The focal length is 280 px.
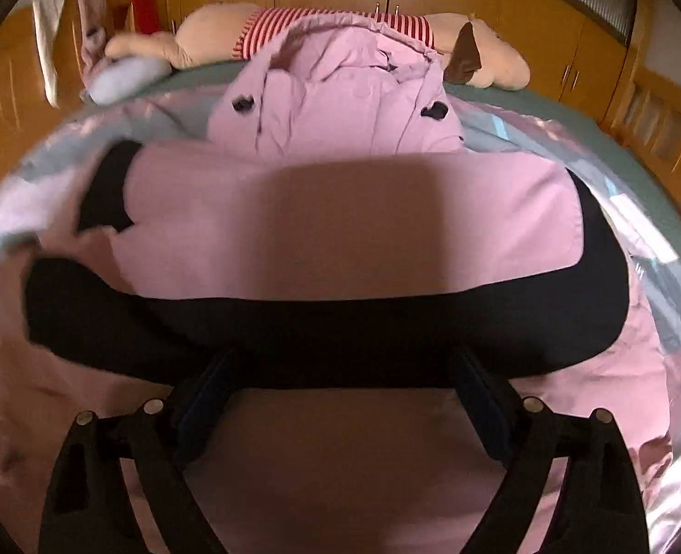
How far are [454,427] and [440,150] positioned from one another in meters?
0.21

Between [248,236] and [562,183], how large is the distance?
0.549 ft

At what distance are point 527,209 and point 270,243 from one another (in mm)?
117

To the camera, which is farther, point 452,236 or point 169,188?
point 169,188

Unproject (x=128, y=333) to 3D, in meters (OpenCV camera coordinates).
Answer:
(-0.090, 0.024, 0.094)

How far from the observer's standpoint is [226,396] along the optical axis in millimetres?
90

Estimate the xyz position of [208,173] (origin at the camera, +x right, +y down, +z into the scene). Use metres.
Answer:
(-0.075, -0.058, 0.141)

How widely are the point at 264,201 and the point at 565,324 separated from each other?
0.15m

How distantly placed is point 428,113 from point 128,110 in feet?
1.99

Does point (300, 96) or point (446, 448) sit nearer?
point (446, 448)

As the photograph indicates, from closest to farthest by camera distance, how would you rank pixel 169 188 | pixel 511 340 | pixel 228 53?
pixel 511 340 → pixel 169 188 → pixel 228 53

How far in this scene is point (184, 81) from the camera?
0.49 metres

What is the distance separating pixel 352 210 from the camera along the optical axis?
4.46 inches

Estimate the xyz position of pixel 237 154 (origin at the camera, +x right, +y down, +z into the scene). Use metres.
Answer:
(-0.085, -0.099, 0.205)

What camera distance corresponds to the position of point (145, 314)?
0.10 m

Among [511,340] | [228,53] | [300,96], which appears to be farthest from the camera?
[228,53]

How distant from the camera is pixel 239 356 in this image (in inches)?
3.90

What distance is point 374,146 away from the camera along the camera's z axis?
208mm

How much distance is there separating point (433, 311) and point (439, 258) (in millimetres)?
21

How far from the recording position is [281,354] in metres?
0.10

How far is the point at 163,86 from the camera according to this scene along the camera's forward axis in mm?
493

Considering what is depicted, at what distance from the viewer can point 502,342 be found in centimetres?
10.0

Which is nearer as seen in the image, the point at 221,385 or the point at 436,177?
the point at 221,385
